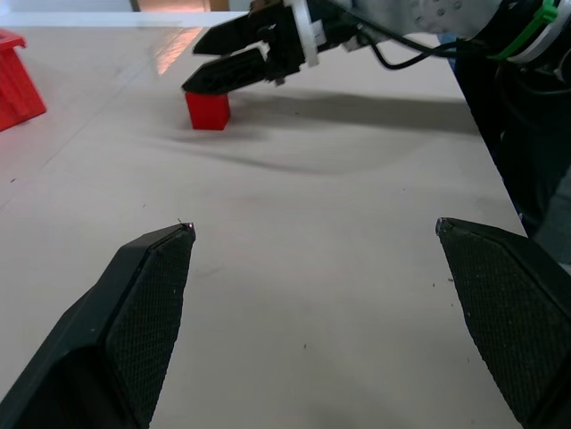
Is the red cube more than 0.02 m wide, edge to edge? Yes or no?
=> yes
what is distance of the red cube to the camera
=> 0.321 m
